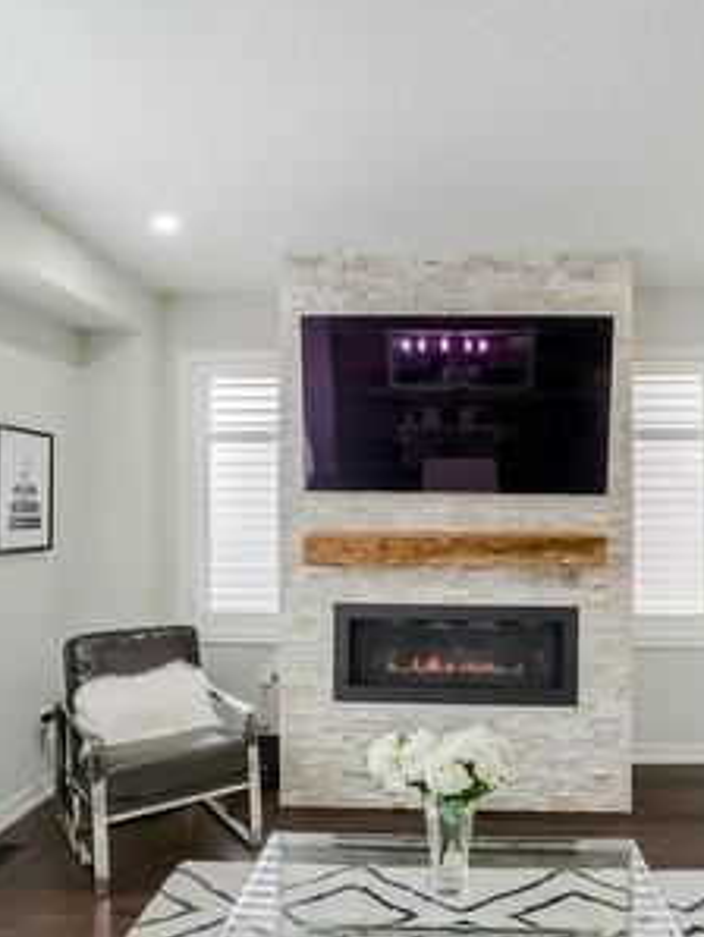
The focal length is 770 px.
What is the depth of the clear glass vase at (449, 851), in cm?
232.6
